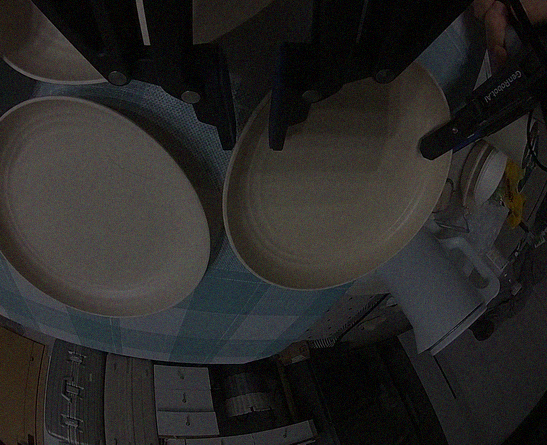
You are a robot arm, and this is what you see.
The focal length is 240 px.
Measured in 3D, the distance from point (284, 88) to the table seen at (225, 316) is 214 millimeters.
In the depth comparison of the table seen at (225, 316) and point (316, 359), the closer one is the table seen at (225, 316).
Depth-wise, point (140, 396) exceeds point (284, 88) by 834 millimeters.
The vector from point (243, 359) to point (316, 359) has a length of 1523 millimeters.
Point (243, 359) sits 328 millimeters from the camera.
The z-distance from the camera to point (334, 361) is 1616 millimeters.
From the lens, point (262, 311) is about 235 millimeters away.
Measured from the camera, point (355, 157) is 156 millimeters away.
